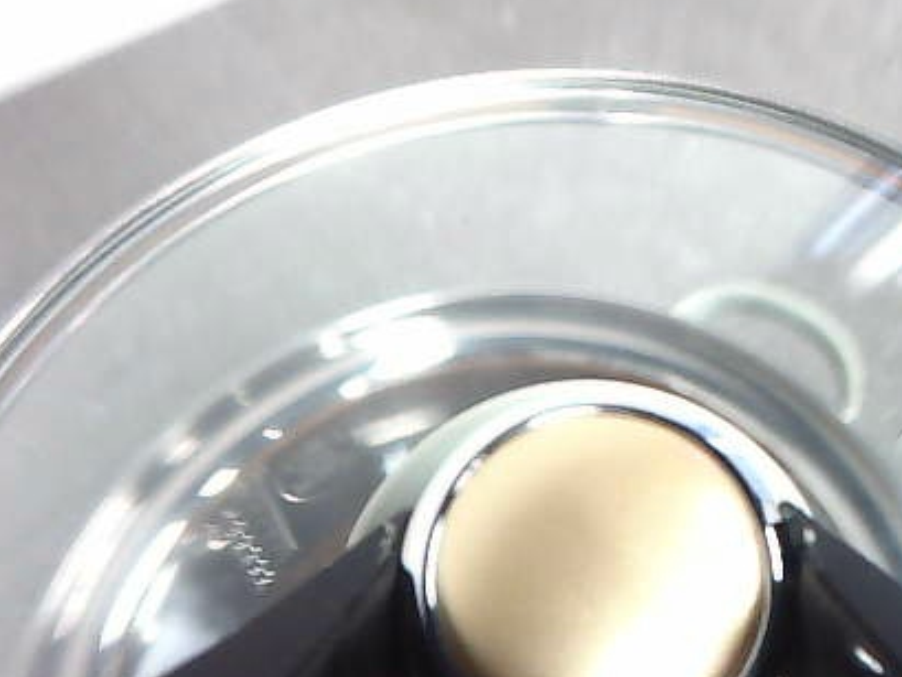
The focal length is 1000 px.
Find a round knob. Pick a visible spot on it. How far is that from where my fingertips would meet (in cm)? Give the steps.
Where the fingertips would meet: at (595, 538), depth: about 13.3 cm
Round knob: at (603, 545), depth: about 10.6 cm
Forward = object depth - fingertip depth = 10.6 - 13.3 = -2.7 cm
Right of the fingertips: about 0.1 cm
Down from the fingertips: about -0.5 cm
Straight-line distance = sqrt(forward^2 + right^2 + down^2) = sqrt((-2.7)^2 + 0.1^2 + (-0.5)^2) = 2.7 cm
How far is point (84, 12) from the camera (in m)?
0.591
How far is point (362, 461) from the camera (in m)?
0.202
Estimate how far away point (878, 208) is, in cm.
18.6
